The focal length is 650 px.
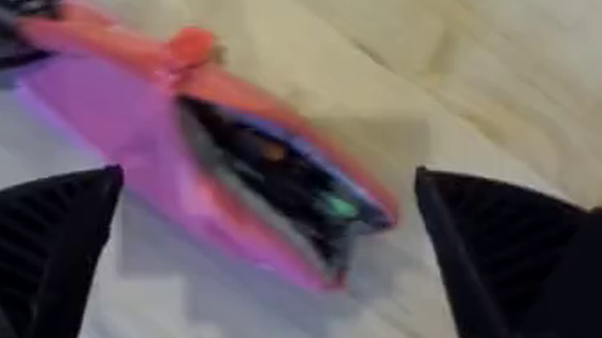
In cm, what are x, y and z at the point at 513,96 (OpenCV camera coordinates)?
(14.0, -4.8, 43.6)

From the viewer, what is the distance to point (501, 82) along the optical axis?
1.426ft

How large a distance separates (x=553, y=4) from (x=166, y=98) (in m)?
0.28

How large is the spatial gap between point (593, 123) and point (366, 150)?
156 millimetres

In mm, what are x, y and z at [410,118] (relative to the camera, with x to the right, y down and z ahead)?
(70, -33, 426)

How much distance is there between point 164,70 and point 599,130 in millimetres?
300

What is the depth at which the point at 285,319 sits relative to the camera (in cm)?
41.9

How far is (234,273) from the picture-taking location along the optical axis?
412 millimetres

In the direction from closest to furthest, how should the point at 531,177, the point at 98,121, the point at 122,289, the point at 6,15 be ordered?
the point at 6,15
the point at 98,121
the point at 122,289
the point at 531,177

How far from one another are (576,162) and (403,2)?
15.7 centimetres

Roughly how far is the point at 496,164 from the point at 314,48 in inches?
5.58

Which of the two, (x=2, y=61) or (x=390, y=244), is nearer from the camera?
(x=2, y=61)

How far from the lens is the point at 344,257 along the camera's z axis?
422 mm

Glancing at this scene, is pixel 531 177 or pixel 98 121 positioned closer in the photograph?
pixel 98 121

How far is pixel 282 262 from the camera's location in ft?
1.12

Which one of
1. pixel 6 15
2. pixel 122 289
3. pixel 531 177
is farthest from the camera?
pixel 531 177

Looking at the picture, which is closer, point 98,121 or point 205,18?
point 98,121

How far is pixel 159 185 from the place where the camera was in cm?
35.0

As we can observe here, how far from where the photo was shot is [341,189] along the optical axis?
34.8cm

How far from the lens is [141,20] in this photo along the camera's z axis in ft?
1.30

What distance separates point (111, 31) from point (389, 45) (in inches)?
7.36

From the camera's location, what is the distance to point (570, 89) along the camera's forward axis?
0.44 m

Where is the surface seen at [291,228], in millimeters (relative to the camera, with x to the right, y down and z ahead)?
(-6, 31, 347)
